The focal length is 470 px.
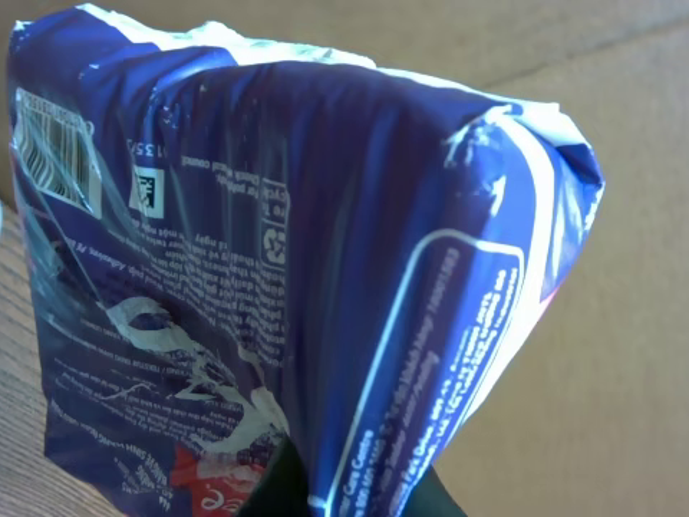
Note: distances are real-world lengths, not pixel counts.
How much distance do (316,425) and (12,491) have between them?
0.870 ft

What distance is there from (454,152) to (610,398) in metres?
0.306

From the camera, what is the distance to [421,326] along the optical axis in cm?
6.1

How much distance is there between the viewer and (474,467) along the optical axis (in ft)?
1.330

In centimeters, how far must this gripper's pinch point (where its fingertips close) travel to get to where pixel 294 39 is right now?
15.7

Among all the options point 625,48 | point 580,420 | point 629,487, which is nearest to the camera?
point 625,48

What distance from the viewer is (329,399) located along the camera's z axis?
0.220ft

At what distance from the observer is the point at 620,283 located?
23.2 centimetres

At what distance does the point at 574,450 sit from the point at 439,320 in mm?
357

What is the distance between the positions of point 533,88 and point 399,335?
6.12 inches

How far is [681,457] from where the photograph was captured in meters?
0.320

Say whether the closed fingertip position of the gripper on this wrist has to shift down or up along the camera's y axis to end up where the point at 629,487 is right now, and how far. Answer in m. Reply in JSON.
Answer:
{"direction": "down", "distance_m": 0.147}

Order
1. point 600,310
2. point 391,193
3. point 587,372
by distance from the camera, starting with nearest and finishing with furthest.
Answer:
1. point 391,193
2. point 600,310
3. point 587,372

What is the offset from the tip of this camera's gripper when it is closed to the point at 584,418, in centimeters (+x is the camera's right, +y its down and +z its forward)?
(16.6, 7.6, 22.4)

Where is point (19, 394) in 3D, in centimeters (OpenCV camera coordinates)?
(-18.1, 7.5, 25.8)

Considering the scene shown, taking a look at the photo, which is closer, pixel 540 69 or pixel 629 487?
pixel 540 69

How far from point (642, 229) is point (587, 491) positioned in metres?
0.282

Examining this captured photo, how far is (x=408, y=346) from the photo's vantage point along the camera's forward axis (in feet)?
0.204

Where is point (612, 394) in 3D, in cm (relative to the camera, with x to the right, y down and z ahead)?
(17.0, 8.6, 29.3)

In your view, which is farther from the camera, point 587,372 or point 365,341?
point 587,372

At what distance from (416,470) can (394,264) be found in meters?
0.028

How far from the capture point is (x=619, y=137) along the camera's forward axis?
18.2cm

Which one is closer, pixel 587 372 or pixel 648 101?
pixel 648 101

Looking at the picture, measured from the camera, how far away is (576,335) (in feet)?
0.871

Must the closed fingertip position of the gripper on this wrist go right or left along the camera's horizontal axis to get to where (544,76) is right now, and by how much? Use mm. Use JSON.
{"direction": "right", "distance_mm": 76}

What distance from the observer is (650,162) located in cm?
18.6

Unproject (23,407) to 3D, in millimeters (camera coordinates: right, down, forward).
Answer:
(-178, 83, 258)
